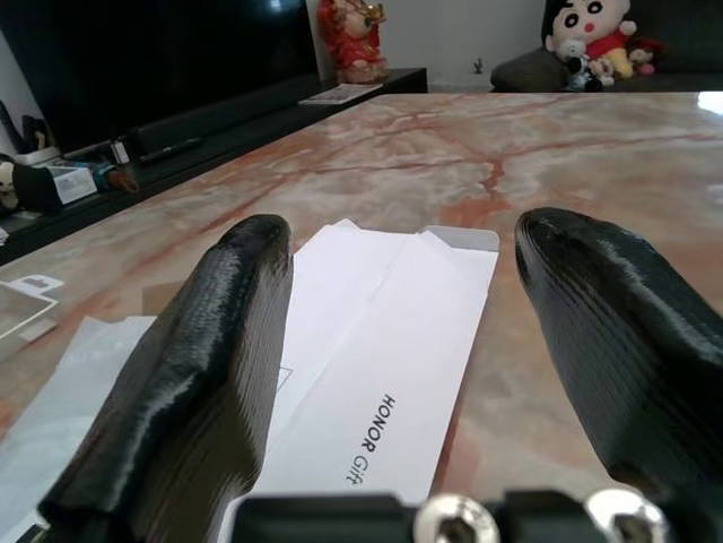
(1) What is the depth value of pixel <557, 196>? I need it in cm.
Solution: 36.8
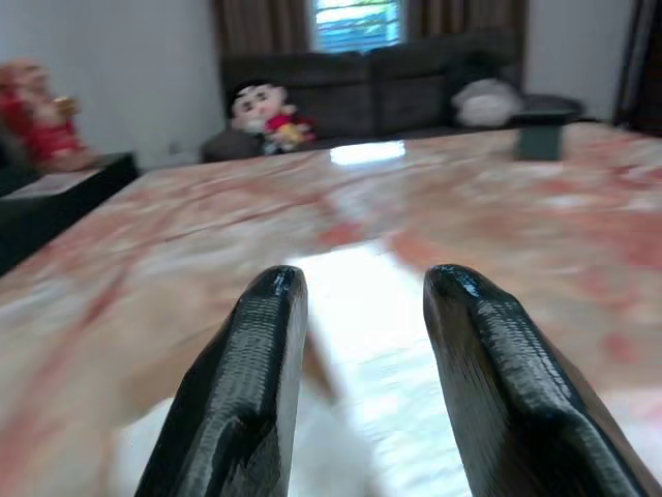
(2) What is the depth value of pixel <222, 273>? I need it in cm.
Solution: 39.7
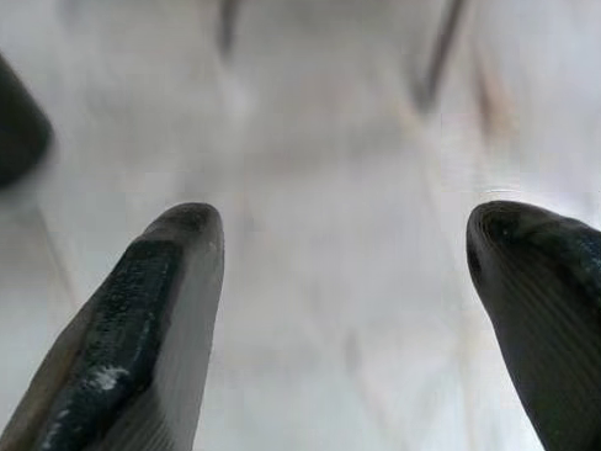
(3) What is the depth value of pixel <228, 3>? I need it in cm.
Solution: 96.9
